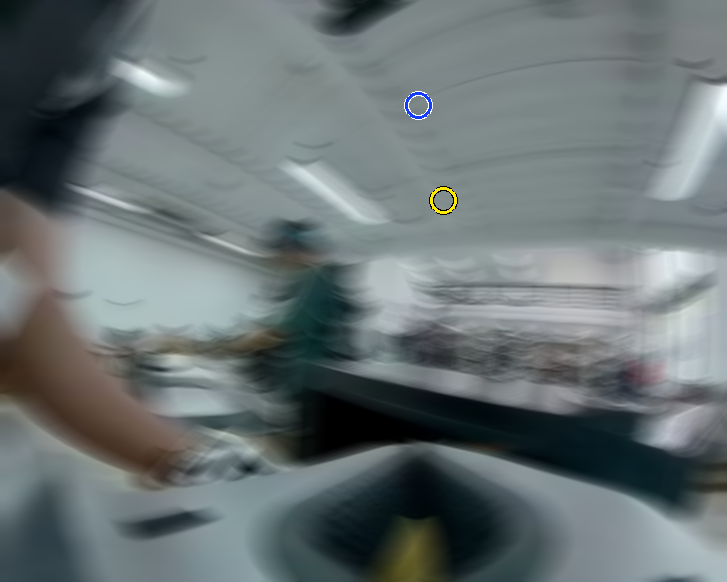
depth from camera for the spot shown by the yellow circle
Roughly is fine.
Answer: 2.7 metres.
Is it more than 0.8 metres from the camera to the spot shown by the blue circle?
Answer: Yes.
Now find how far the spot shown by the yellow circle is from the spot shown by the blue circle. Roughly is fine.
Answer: 1.2 metres.
